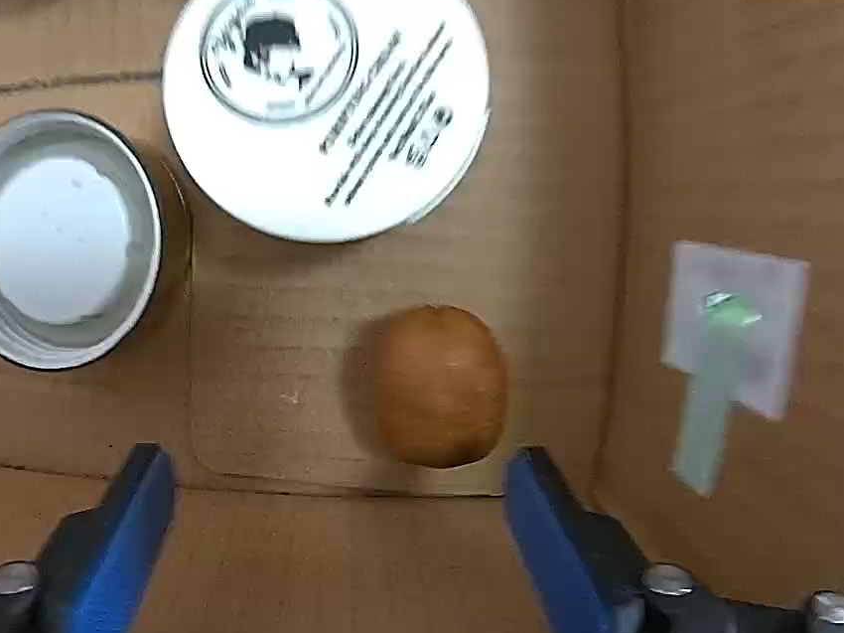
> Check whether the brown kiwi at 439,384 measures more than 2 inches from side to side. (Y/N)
N.
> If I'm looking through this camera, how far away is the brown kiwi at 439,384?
13.6 centimeters.
